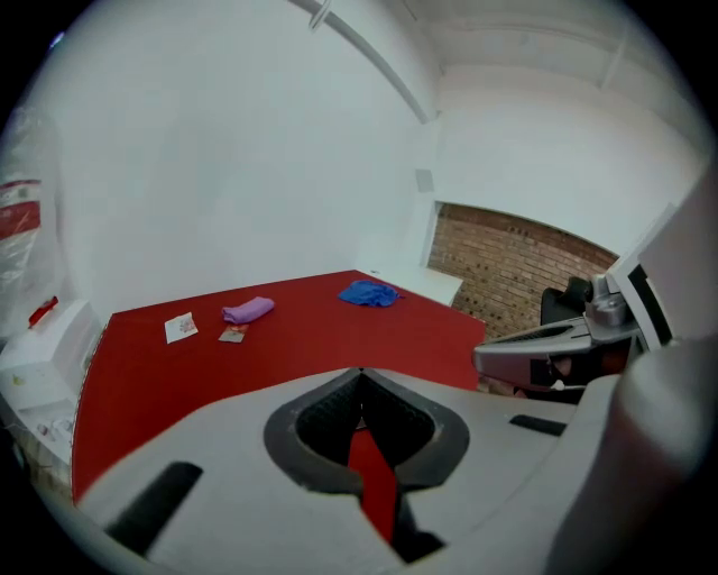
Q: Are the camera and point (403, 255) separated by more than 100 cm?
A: yes
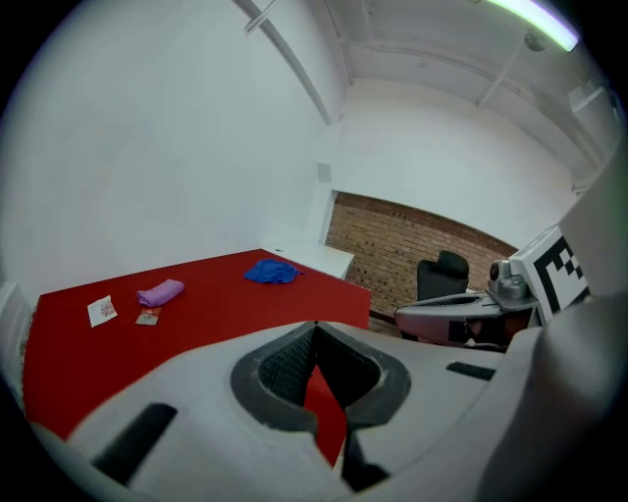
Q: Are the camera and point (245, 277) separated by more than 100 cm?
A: no
